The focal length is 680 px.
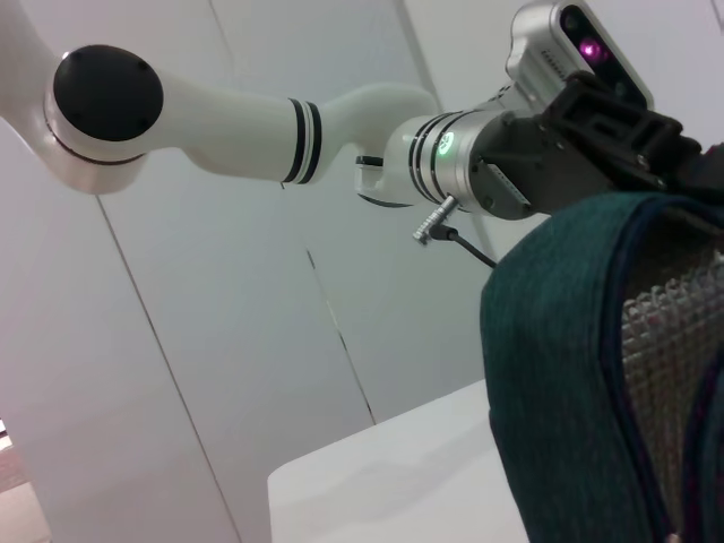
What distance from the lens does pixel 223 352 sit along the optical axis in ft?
4.782

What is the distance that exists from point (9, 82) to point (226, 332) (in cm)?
107.4

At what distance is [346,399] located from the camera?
58.08 inches

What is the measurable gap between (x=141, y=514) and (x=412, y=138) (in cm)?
129.1

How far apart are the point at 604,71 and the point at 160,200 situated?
1230 millimetres

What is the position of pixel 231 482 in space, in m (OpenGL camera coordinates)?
(-0.294, -0.443, -1.466)

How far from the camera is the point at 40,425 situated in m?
1.437

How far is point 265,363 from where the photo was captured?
4.803 feet

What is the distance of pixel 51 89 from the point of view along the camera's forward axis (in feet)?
1.331

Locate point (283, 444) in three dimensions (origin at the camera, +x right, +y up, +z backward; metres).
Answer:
(-0.184, -0.363, -1.470)

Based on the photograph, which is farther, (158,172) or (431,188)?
(158,172)

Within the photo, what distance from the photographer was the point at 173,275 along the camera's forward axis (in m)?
1.449

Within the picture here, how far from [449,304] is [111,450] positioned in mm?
775

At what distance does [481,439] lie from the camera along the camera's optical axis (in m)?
0.575

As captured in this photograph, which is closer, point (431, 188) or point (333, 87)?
point (431, 188)

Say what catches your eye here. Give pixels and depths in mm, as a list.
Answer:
- bag (588, 375): 170 mm

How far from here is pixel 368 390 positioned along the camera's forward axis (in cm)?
147.8
